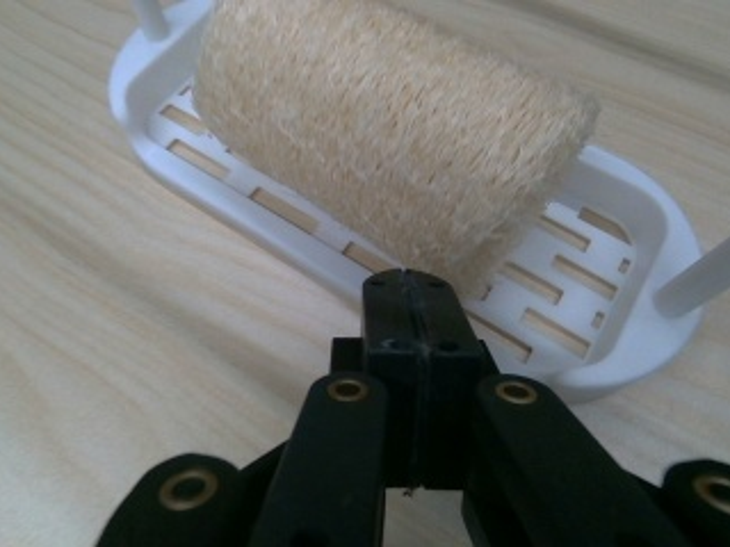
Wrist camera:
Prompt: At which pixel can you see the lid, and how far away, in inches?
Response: not in the image

Prompt: hey which is further back, point 662,55 or point 224,197
Response: point 662,55

Prompt: At which pixel can you see the white slotted tray, and how far away, in inches?
Response: 619,308, 5 inches

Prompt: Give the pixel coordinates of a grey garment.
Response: not visible

